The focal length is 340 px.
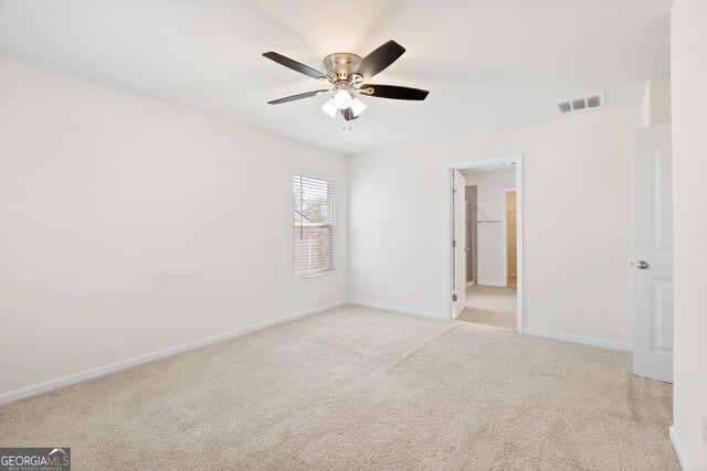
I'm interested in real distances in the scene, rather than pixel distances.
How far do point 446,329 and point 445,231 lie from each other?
4.29 ft

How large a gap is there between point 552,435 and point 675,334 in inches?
34.7

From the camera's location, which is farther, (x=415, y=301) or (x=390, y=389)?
(x=415, y=301)

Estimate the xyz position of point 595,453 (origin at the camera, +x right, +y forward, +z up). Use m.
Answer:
(1.32, 1.85, -1.19)

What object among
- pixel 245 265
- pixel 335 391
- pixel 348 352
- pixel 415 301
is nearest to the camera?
pixel 335 391

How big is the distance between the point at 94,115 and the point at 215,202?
1289 millimetres

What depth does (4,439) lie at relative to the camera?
79.2 inches

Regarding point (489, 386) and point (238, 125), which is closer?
point (489, 386)

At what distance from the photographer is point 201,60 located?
2.49m

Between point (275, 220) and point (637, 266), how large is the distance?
147 inches

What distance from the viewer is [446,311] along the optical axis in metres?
4.68

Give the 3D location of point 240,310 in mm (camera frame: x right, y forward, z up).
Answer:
(-1338, 4023, -887)

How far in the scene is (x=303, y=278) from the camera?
4.84m

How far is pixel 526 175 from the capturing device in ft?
13.3

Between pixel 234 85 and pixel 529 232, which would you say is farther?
pixel 529 232

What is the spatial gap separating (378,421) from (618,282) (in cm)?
299

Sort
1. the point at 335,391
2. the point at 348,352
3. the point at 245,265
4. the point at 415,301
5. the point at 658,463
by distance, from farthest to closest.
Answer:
1. the point at 415,301
2. the point at 245,265
3. the point at 348,352
4. the point at 335,391
5. the point at 658,463

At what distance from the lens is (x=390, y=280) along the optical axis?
17.1ft

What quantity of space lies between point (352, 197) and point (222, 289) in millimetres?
2598

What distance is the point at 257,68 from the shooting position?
8.59 ft

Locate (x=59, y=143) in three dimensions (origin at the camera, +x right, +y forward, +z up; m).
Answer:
(-2.31, 2.67, 0.72)

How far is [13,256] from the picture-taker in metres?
2.47

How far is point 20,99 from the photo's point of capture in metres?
2.50
